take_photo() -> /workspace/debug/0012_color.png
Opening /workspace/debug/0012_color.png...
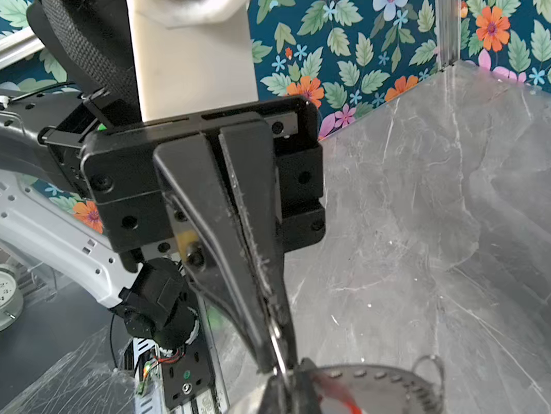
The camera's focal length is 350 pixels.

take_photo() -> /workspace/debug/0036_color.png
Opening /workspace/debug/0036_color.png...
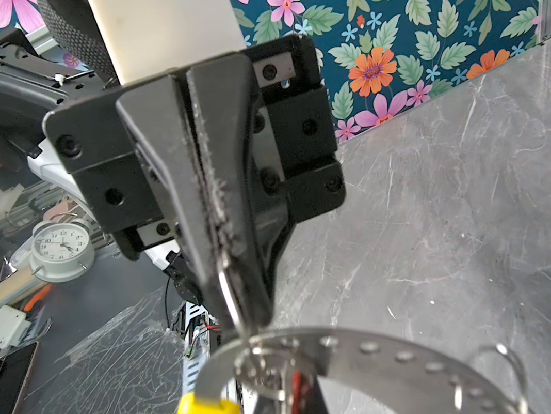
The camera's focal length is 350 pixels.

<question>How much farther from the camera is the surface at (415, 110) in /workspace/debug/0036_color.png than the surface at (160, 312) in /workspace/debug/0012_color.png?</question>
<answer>22.3 cm</answer>
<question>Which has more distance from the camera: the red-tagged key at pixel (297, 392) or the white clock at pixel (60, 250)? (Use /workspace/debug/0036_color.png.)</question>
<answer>the white clock</answer>
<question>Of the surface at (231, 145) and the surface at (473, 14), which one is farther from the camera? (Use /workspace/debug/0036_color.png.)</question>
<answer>the surface at (473, 14)</answer>
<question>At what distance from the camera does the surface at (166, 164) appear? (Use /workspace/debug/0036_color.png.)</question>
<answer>8.8 cm</answer>
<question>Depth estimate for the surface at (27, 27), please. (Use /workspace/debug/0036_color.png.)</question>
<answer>56.7 cm</answer>
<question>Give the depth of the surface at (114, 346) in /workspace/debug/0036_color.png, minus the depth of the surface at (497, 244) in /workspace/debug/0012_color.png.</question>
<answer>11.9 cm</answer>
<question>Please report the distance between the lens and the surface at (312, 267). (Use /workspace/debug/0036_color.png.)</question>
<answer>53.9 cm</answer>
